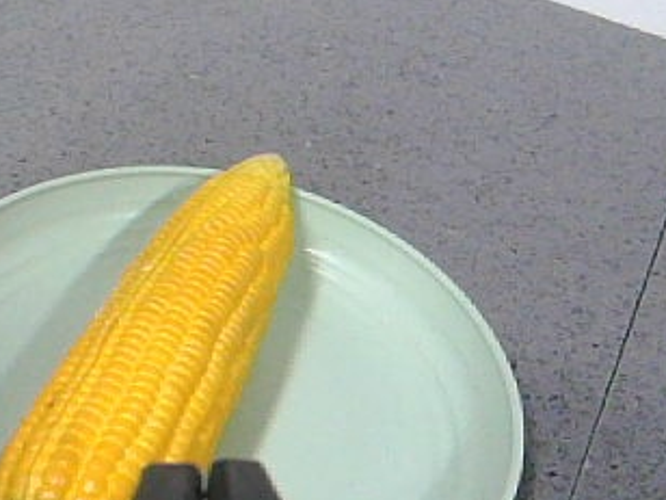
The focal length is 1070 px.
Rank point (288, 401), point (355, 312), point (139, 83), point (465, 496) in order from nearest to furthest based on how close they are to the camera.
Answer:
point (465, 496) < point (288, 401) < point (355, 312) < point (139, 83)

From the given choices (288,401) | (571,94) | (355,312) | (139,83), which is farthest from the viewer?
(571,94)

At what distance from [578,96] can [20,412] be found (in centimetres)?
33.6

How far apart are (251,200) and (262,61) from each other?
0.563ft

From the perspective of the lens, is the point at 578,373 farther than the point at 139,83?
No

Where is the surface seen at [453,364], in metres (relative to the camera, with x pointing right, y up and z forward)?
(0.038, -0.038, 0.354)

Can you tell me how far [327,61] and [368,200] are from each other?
0.110 m

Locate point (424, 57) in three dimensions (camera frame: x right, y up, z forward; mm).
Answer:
(44, 94, 540)

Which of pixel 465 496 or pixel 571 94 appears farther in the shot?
pixel 571 94

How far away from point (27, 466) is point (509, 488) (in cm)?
13.0

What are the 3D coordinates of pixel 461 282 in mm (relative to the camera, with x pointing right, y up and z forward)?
(47, -12, 406)

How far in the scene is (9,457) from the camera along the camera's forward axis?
0.868 ft

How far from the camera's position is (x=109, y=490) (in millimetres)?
259

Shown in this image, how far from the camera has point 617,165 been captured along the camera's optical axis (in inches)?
19.40

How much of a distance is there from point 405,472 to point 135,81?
0.757ft

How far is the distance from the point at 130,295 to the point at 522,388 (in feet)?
0.452

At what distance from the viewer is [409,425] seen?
0.336 m

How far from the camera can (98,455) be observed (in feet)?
0.861

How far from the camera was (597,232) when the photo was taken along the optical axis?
0.448m

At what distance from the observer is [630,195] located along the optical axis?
1.559 ft

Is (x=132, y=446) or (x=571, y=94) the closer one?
(x=132, y=446)

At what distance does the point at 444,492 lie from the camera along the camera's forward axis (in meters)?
0.310

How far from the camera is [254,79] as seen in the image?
0.489m
